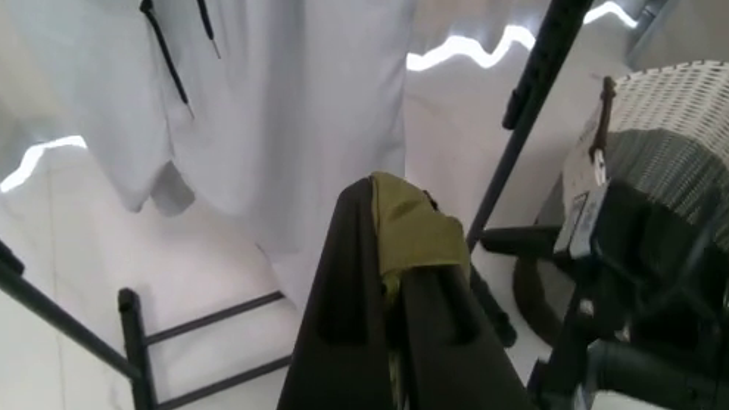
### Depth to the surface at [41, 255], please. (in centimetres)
roughly 101.4 centimetres

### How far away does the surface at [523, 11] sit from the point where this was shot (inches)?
roughly 57.1 inches

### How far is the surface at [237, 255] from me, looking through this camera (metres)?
roughly 1.042 metres

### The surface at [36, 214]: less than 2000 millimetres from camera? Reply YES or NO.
YES

